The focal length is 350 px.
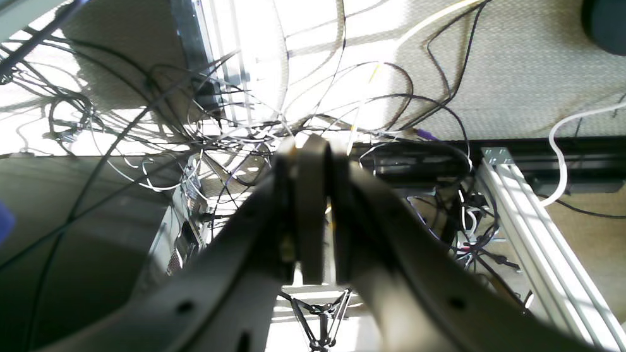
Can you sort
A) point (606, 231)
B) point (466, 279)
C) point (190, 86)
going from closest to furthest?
1. point (466, 279)
2. point (190, 86)
3. point (606, 231)

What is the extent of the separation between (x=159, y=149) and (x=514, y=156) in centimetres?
75.7

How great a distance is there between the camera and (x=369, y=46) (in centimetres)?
60.3

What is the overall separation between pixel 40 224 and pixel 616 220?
135.7 cm

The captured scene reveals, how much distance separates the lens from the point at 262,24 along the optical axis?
57.9cm

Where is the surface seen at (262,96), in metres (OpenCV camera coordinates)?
(-0.095, -0.150, 0.660)

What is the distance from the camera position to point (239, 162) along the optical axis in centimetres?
78.9

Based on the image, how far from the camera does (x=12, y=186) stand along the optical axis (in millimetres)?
743

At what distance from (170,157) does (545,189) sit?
0.828 metres

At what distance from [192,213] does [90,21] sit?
404 mm

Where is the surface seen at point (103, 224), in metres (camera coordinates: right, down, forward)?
(-0.399, 0.092, 0.668)

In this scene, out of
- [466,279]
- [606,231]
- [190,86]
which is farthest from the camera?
[606,231]

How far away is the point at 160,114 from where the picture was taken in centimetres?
69.6

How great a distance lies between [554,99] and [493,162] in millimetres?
165

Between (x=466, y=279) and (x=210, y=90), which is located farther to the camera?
(x=210, y=90)

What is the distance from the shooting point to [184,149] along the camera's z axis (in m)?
0.751

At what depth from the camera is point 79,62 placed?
2.085ft

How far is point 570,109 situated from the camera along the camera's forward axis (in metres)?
0.680

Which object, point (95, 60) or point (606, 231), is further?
point (606, 231)

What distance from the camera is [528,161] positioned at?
718mm

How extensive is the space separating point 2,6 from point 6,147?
834 mm

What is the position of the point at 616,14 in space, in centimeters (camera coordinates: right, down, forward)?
(48.0, -25.6, 53.1)

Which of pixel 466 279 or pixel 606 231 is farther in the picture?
pixel 606 231
